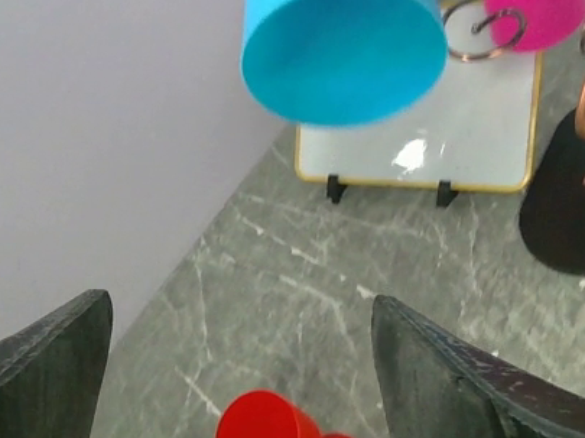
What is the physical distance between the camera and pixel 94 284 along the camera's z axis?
0.760 meters

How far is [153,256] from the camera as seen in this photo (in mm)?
809

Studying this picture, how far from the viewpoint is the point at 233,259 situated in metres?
0.801

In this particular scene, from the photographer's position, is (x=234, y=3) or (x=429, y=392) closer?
(x=429, y=392)

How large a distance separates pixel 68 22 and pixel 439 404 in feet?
2.032

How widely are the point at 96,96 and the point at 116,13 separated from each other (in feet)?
0.318

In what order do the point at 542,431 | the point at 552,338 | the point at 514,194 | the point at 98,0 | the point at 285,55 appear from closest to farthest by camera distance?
the point at 542,431
the point at 285,55
the point at 552,338
the point at 98,0
the point at 514,194

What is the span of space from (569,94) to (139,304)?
631mm

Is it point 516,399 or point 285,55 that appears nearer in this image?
point 516,399

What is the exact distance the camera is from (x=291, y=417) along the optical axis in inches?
20.46

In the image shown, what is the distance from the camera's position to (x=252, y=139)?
85.8 cm

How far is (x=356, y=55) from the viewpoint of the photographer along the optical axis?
24.2cm

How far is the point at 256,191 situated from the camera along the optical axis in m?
0.848

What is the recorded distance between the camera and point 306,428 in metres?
0.471

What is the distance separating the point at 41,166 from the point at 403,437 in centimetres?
61.3

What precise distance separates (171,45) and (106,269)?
1.016 ft

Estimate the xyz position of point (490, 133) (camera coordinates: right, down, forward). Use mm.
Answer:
(220, -95, 653)

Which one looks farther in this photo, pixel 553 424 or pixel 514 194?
pixel 514 194

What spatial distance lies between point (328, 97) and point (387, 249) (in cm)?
46.1

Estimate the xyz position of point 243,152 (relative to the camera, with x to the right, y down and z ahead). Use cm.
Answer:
(-7.5, -10.0, 85.5)

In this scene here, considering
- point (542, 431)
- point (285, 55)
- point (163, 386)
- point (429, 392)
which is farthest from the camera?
point (163, 386)

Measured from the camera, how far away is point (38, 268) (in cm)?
68.7

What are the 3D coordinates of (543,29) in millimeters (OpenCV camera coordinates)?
(223, -168, 525)
